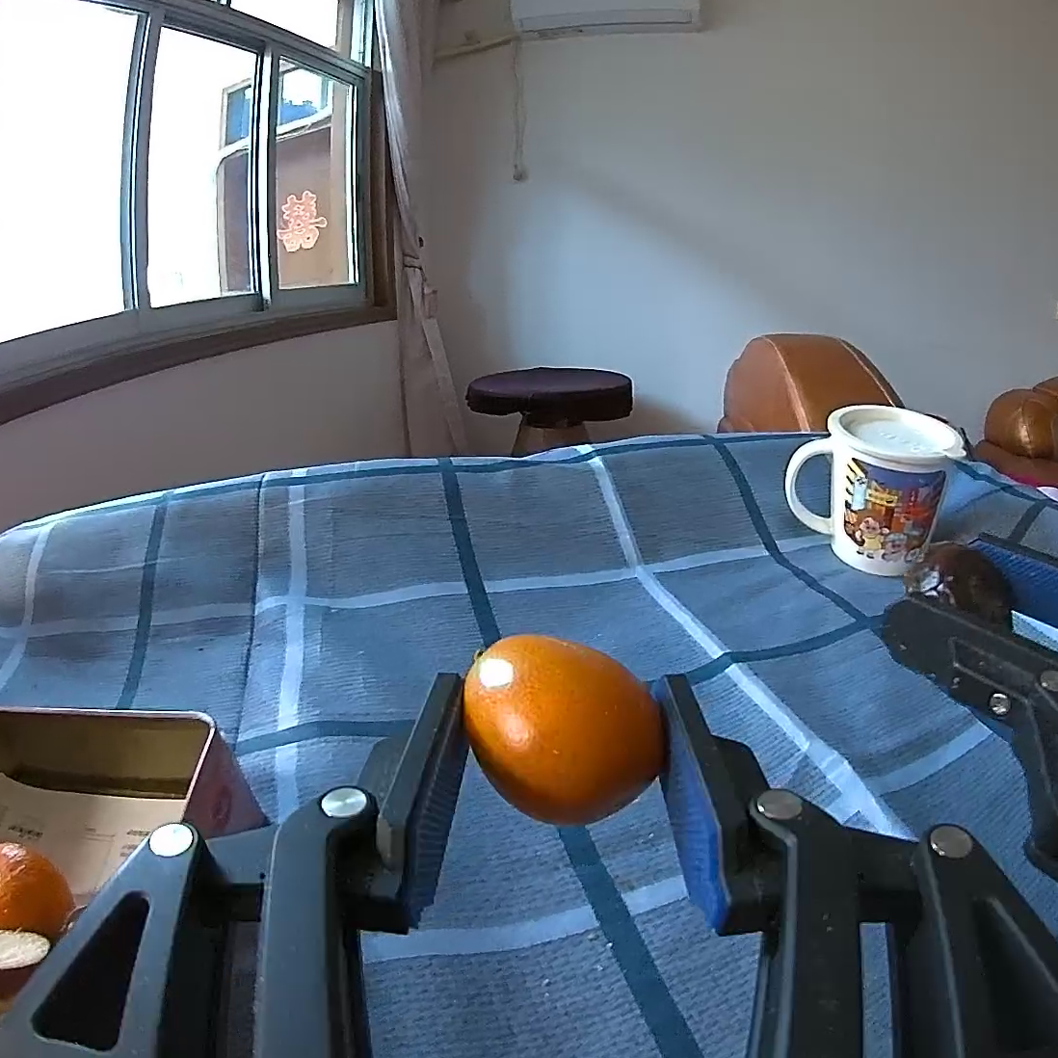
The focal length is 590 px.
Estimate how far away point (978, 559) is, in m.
0.126
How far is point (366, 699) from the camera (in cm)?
25.6
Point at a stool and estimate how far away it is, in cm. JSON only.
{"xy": [557, 401], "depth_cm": 204.7}
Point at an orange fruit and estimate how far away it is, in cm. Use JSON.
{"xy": [568, 736], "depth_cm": 9.6}
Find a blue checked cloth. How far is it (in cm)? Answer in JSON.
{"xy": [300, 605], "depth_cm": 31.4}
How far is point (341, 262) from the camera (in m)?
2.058
